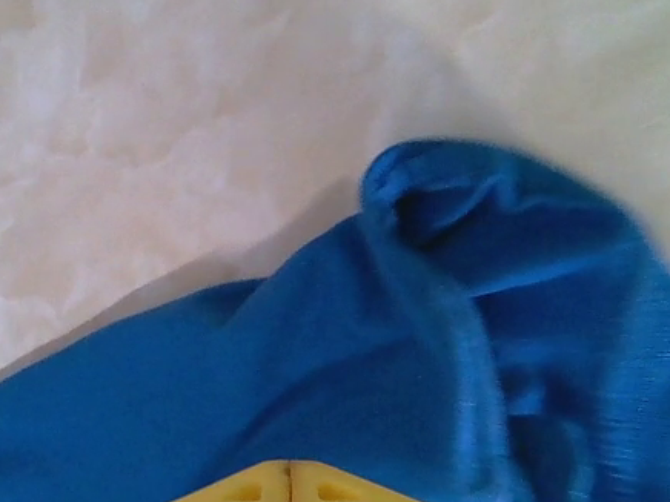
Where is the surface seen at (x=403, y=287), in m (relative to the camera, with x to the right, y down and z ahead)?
(0.017, 0.009, 0.152)

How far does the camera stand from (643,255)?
14.0cm

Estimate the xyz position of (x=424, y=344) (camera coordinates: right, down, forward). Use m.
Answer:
(0.022, 0.023, 0.151)

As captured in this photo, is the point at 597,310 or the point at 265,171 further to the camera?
the point at 265,171

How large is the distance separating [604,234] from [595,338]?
0.025 meters

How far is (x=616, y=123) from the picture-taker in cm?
15.0

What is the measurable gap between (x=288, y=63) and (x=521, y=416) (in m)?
0.116

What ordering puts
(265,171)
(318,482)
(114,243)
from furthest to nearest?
(114,243), (265,171), (318,482)

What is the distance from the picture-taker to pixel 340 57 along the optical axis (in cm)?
17.1

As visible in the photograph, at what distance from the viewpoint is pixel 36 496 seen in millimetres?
216

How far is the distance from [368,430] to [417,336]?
0.028m

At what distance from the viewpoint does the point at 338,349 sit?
0.564 ft

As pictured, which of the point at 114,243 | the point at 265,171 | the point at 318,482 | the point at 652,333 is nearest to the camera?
the point at 318,482

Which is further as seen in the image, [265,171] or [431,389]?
[265,171]

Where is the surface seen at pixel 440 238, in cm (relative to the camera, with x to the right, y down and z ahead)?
(2.7, -0.3, 15.8)

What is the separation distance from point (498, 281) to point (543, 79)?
52 millimetres

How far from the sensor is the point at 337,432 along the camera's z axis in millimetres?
165

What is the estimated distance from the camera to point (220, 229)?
18.8cm

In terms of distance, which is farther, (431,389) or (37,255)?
(37,255)

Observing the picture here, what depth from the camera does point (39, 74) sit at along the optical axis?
207mm

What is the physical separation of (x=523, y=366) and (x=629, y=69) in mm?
75

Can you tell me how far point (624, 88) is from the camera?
0.149 meters

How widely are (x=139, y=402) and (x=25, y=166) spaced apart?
0.314 feet
